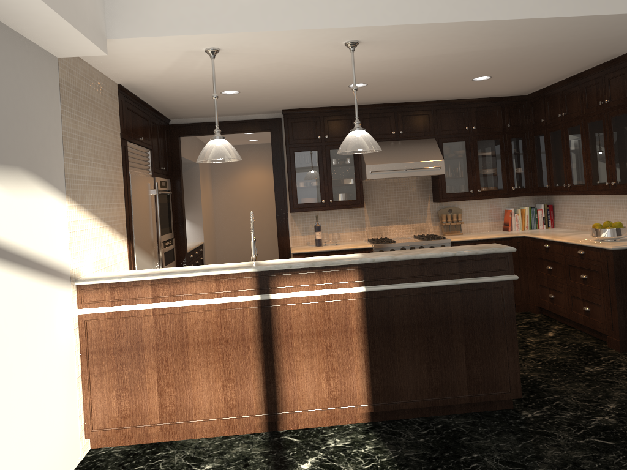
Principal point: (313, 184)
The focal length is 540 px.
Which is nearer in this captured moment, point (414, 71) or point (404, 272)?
point (404, 272)

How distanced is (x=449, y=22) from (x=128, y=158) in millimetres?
3016

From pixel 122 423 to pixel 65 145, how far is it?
1793 mm

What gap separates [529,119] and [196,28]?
4.74 metres

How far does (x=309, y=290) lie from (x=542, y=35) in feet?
8.32

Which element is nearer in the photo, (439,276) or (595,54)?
(439,276)

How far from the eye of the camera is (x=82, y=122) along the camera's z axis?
3727 mm

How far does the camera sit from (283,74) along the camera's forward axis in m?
4.71

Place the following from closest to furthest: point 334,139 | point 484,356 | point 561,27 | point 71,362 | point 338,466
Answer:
point 338,466, point 71,362, point 484,356, point 561,27, point 334,139

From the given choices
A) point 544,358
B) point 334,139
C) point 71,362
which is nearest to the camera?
point 71,362

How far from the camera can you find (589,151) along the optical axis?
215 inches

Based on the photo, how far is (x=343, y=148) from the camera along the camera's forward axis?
12.3ft

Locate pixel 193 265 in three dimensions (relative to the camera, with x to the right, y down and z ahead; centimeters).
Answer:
(-171, 116, 772)

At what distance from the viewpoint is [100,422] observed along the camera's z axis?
3.41m

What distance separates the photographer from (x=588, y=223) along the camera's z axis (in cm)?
610

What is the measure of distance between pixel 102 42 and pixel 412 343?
2.73 m

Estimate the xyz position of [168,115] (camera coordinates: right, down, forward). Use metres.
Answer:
(-1.71, -0.81, 6.40)

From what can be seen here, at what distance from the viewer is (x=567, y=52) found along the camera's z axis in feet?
15.1

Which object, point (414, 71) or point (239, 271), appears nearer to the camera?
point (239, 271)

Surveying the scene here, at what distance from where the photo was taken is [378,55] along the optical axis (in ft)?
14.0

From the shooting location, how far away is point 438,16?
3.52m

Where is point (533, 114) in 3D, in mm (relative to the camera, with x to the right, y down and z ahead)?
(2695, -847, 6617)

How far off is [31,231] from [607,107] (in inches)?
194
